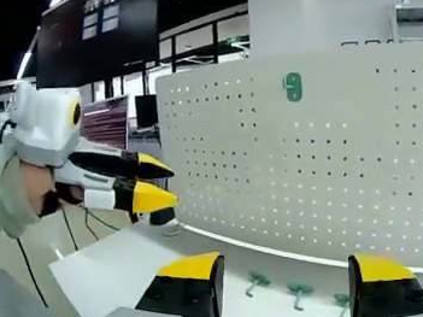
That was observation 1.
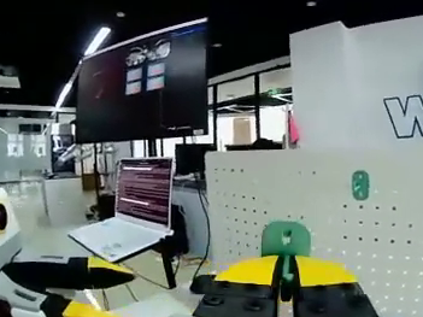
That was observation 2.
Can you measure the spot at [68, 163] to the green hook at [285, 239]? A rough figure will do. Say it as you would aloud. Four thousand eight hundred seventy-four millimetres.
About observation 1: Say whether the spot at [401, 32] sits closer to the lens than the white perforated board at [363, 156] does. Nope.
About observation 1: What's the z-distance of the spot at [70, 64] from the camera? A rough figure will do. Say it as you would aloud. Seven hundred sixty-three millimetres.
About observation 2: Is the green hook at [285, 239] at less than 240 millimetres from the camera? Yep.
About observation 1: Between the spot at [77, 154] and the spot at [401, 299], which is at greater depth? The spot at [77, 154].
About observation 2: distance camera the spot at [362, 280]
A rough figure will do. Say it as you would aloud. Three hundred eighteen millimetres.
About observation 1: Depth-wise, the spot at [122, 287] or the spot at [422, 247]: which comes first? The spot at [422, 247].
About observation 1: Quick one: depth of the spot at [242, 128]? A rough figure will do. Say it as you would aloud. Four hundred forty-two millimetres.
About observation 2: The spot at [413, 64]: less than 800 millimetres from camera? Nope.
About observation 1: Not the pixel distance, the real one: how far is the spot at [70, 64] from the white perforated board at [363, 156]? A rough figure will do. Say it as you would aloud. Nine hundred thirteen millimetres.
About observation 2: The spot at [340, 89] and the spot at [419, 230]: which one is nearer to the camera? The spot at [419, 230].
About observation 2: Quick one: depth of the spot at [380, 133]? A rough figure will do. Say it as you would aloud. Two thousand three hundred fourteen millimetres.
